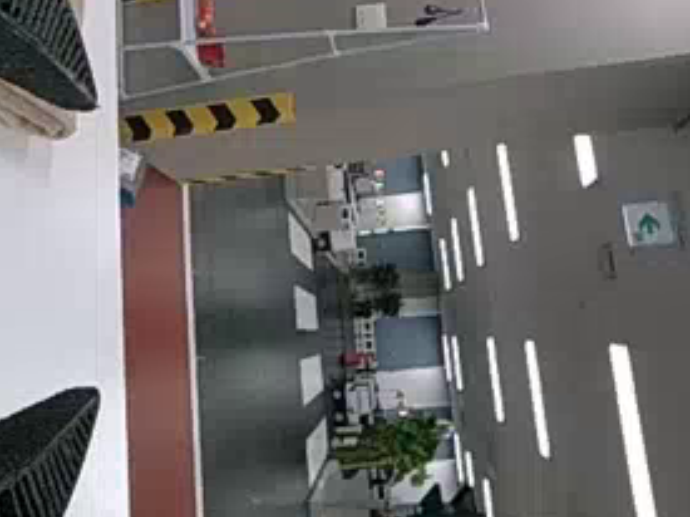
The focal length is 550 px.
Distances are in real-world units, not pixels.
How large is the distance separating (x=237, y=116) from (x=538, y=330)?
4792mm

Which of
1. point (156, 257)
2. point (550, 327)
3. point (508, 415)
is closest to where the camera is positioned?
point (156, 257)

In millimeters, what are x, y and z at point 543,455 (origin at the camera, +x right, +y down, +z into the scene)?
(2254, 2251, 6393)

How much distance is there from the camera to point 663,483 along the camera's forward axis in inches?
139.00

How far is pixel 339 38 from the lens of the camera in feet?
7.456

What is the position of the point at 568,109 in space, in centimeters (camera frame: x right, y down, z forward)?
(102.2, -68.8, 254.0)

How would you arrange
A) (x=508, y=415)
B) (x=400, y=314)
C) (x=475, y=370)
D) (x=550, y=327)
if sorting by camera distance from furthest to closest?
(x=400, y=314) → (x=475, y=370) → (x=508, y=415) → (x=550, y=327)

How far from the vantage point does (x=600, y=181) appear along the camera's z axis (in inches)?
157.66

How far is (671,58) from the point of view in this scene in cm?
215.4

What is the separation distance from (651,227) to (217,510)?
2948 millimetres

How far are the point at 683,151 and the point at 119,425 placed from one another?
3.171 meters

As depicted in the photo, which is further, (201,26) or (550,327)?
(550,327)

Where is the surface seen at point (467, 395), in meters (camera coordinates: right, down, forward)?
(2.121, 2.376, 9.667)

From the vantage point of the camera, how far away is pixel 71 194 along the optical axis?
528mm

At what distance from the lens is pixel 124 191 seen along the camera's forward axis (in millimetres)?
2178

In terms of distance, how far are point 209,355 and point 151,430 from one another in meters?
0.951

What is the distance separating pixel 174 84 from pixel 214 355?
6.048ft

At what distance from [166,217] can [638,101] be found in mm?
2377

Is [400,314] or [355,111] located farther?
[400,314]

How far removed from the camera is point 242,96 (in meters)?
2.265

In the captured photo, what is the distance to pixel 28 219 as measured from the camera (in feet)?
1.502

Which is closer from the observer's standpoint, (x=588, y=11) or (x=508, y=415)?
(x=588, y=11)

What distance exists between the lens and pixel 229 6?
92.16 inches
